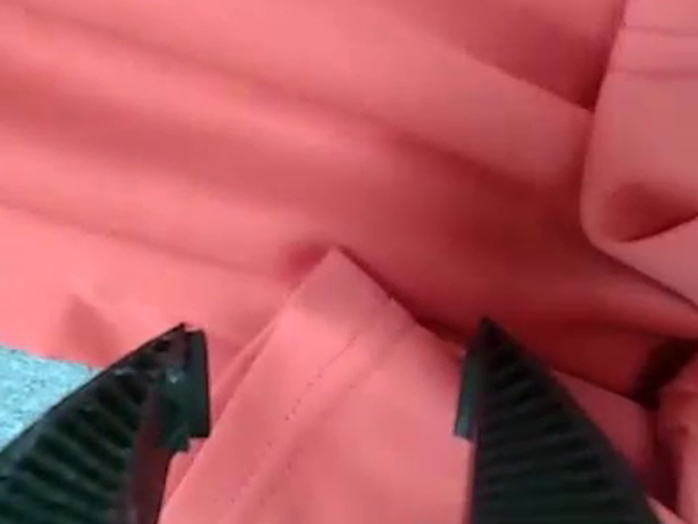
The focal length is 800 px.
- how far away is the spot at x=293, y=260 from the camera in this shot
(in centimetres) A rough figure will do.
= 14
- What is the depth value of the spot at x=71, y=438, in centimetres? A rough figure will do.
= 10
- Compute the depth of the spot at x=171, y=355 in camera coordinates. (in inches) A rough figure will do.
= 5
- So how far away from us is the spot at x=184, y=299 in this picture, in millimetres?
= 145
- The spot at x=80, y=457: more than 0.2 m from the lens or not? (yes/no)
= no
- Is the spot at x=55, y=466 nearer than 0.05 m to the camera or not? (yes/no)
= no
